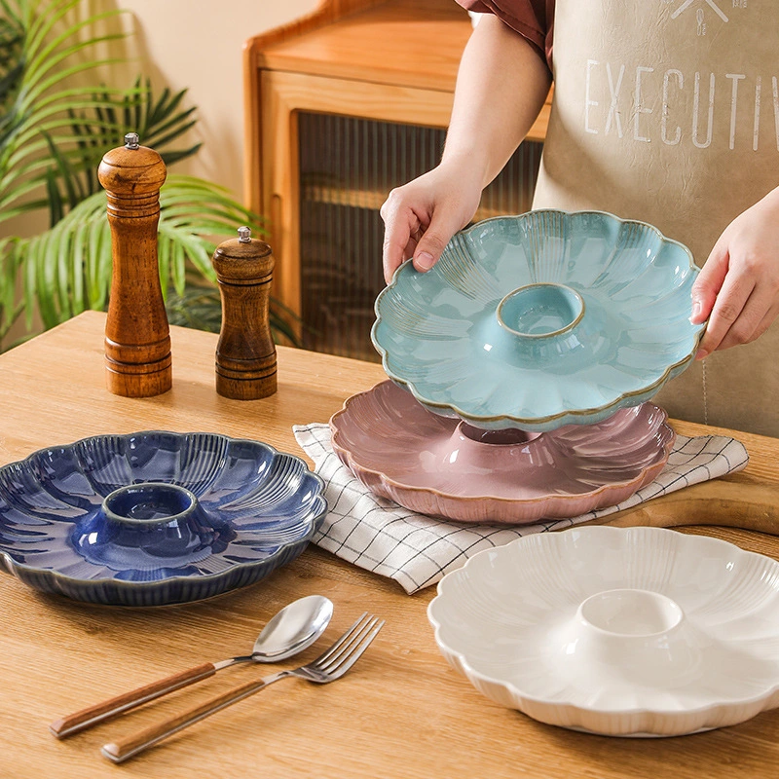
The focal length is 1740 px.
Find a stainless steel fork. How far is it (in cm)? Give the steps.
Pixel: (309, 673)
Endpoints: (106, 757), (383, 624)
Size in the image = sqrt((383 - 106)^2 + (757 - 624)^2) = 307 px
Actual size: about 19.2 cm
Distance from the camera = focal length * actual size / size in the image = 1740 * 19.2 / 307 = 108.8 cm
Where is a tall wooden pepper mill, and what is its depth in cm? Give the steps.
Pixel: (134, 273)
Endpoints: (130, 132), (138, 395)
Size in the image = sqrt((138 - 130)^2 + (395 - 132)^2) = 263 px
Actual size: about 21.9 cm
Distance from the camera = focal length * actual size / size in the image = 1740 * 21.9 / 263 = 144.9 cm
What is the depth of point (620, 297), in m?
1.298
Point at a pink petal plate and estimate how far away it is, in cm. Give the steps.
Pixel: (497, 460)
Endpoints: (333, 448), (660, 468)
Size in the image = sqrt((660 - 333)^2 + (468 - 448)^2) = 328 px
Actual size: about 24.0 cm
Distance from the camera = focal length * actual size / size in the image = 1740 * 24.0 / 328 = 127.3 cm
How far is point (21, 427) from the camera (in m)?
1.402
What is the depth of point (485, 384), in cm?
124.4
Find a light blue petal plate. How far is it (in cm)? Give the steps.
Pixel: (540, 321)
Endpoints: (374, 345), (689, 298)
Size in the image = sqrt((689 - 374)^2 + (345 - 298)^2) = 318 px
Actual size: about 23.5 cm
Distance from the camera = focal length * actual size / size in the image = 1740 * 23.5 / 318 = 128.6 cm
